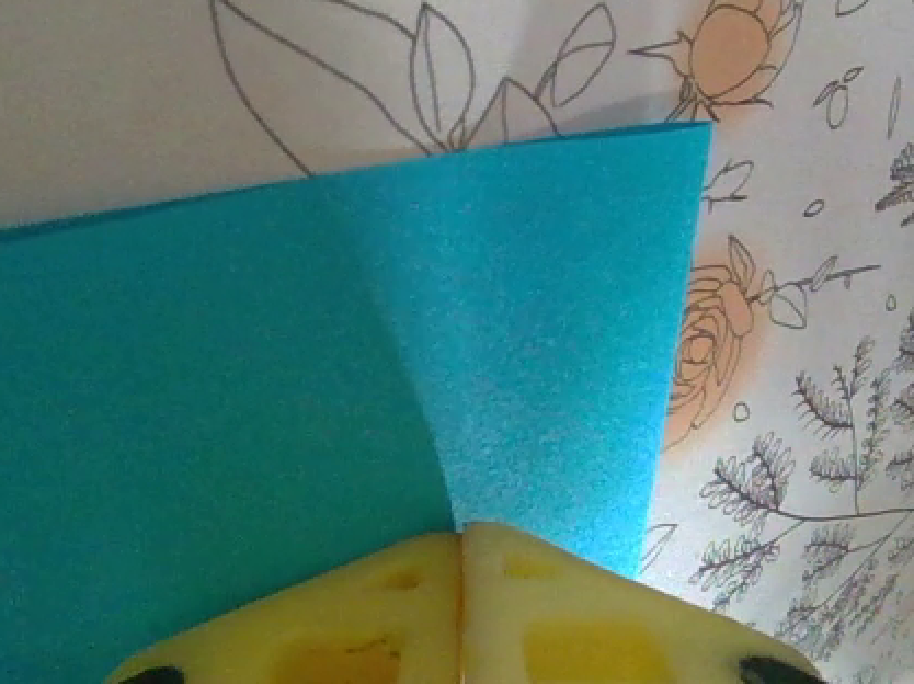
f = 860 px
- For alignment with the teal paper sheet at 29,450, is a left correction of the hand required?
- Yes.
